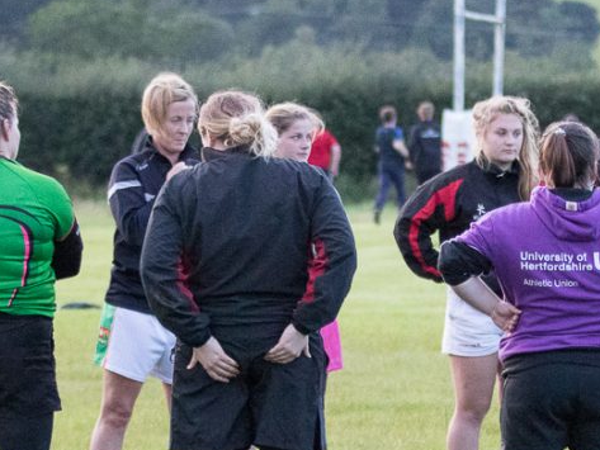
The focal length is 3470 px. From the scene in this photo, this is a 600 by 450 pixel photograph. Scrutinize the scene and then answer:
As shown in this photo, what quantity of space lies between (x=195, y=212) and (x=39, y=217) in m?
0.69

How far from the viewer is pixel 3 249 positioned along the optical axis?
12.1m

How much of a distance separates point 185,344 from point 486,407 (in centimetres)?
445

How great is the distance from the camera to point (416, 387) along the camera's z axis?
24297 mm

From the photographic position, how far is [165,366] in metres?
15.8

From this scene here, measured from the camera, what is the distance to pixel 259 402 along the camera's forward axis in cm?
1198

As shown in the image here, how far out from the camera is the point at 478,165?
621 inches

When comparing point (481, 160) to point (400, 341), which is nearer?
point (481, 160)

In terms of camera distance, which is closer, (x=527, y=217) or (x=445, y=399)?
(x=527, y=217)

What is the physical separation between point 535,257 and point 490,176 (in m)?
3.74

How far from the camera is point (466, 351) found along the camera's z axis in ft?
53.0

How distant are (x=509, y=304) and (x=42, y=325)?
1.66m

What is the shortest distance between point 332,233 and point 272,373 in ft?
1.72

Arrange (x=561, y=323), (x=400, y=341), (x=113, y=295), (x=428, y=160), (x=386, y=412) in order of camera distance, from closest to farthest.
(x=561, y=323), (x=113, y=295), (x=386, y=412), (x=400, y=341), (x=428, y=160)

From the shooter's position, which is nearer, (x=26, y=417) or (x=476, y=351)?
(x=26, y=417)

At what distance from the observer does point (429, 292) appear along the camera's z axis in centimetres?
3730

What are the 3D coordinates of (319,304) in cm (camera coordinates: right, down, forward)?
(6, 27, 1176)

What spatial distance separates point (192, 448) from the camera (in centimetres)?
1201

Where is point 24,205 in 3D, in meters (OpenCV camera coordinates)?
(-0.97, -0.07, 12.21)

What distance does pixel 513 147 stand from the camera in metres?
15.4

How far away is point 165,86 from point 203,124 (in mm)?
3065

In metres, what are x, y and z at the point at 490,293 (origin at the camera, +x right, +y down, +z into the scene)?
(0.67, 0.24, 12.26)

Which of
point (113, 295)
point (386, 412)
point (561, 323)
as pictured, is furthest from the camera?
point (386, 412)
